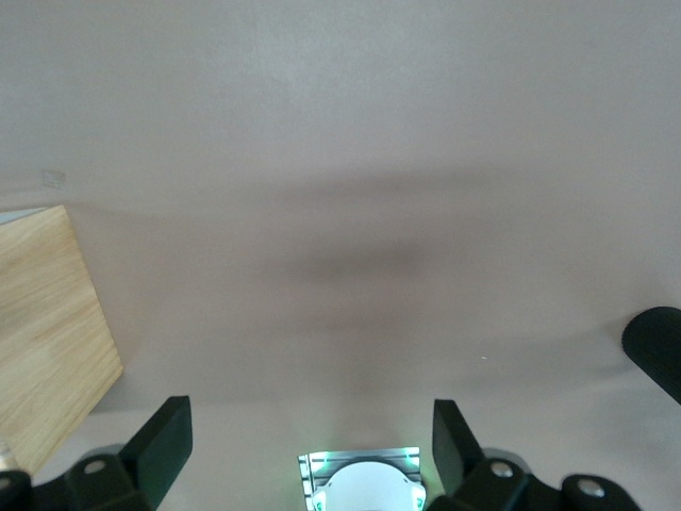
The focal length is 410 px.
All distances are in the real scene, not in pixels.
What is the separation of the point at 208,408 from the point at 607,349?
0.601 metres

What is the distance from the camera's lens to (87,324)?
544mm

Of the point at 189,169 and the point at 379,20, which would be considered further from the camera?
the point at 189,169

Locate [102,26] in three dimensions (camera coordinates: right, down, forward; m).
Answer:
(-0.263, -0.252, 0.445)

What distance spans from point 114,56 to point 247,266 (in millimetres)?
284

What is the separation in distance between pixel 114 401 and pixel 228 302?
0.262 metres

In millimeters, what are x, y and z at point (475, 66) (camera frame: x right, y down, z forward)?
(147, -213, 456)

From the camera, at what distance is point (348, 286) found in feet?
1.822

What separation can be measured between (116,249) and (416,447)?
1.762 ft

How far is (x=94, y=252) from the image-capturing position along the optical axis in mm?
541

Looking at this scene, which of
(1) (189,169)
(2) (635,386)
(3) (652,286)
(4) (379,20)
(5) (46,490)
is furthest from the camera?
(2) (635,386)

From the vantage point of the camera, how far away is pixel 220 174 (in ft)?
1.648

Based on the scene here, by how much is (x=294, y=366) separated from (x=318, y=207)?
0.798 feet

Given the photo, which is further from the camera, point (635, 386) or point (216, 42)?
point (635, 386)

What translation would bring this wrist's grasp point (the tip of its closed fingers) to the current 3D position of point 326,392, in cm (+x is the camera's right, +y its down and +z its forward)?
(-1.5, 14.4, 45.6)

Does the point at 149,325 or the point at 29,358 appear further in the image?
the point at 149,325

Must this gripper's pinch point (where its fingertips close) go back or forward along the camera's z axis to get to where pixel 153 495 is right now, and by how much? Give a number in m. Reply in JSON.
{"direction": "back", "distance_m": 0.036}

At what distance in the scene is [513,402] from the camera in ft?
2.050

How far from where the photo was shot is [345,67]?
1.503 feet

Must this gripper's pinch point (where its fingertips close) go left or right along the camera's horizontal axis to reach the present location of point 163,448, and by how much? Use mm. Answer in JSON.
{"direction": "left", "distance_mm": 45}

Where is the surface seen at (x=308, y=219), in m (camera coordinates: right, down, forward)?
(-0.044, -0.047, 0.522)

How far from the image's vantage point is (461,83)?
46.3 centimetres

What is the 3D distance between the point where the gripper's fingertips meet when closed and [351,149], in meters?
0.377

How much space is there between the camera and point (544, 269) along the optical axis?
1.790ft

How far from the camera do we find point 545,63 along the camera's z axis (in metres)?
0.455

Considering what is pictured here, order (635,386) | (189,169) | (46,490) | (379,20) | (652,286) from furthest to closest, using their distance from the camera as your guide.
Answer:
(635,386) > (652,286) > (189,169) > (379,20) > (46,490)

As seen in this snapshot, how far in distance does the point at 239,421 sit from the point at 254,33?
542mm
